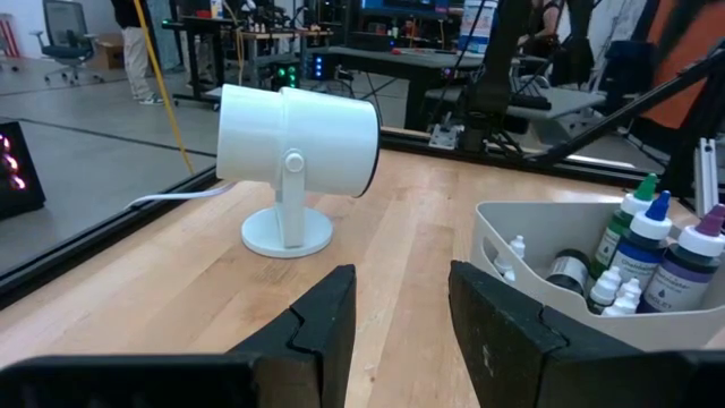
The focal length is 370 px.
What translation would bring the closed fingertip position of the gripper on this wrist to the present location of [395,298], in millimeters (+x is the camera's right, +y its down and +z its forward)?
(17, 63, 225)

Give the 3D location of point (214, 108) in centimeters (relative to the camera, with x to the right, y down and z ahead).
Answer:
(-159.7, -105.5, 386.4)

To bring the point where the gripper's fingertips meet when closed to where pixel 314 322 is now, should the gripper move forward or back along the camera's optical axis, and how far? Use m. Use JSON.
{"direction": "back", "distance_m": 0.041}

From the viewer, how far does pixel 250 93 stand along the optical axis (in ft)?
1.102

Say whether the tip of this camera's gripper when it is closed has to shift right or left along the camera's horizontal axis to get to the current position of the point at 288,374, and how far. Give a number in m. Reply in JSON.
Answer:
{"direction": "left", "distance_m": 0.019}

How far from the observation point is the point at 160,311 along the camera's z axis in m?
0.295

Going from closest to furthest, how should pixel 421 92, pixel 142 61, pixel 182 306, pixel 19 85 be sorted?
pixel 182 306 < pixel 421 92 < pixel 142 61 < pixel 19 85

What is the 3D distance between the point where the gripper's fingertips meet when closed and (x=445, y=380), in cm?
18.6

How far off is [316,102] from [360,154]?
0.065m

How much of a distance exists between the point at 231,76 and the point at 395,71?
2.951m

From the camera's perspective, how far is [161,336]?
27.2 centimetres

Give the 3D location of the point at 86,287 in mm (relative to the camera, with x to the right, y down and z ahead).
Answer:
(-239, 68, 311)

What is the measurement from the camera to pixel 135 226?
397 mm

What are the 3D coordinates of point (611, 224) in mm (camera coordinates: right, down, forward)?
(230, 16, 340)

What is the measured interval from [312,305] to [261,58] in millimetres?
3692

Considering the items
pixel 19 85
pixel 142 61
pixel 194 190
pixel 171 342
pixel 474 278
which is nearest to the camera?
pixel 474 278

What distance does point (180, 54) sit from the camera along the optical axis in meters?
3.886

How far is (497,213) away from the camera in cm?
36.9

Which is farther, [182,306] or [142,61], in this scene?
[142,61]

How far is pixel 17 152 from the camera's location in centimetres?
190.0

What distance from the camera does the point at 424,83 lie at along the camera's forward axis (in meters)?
1.108

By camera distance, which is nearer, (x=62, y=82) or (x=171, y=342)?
(x=171, y=342)

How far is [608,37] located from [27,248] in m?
5.329

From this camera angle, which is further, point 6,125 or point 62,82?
point 62,82

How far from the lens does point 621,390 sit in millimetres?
43

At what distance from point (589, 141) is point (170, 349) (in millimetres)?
761

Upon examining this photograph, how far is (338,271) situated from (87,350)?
0.259 m
